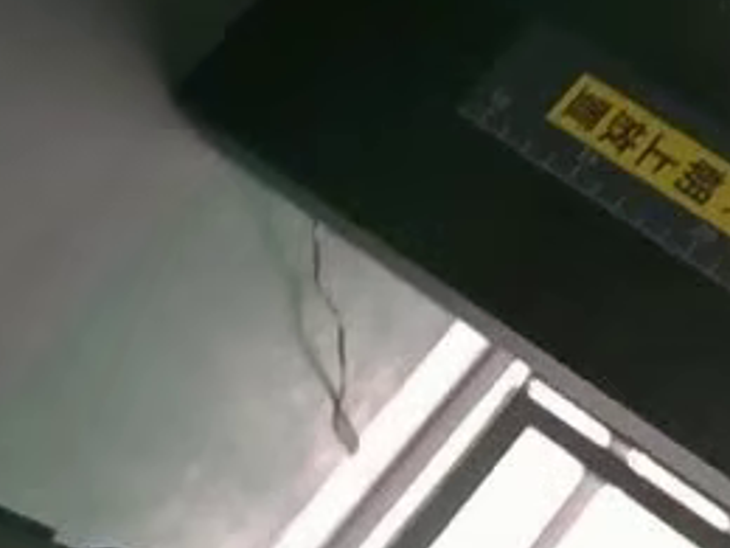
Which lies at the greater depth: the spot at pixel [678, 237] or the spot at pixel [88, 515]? spot at pixel [88, 515]
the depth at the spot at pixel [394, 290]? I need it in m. 0.584
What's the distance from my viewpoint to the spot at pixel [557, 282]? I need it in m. 0.332
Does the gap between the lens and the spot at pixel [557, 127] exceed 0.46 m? No
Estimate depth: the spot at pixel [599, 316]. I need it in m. 0.325
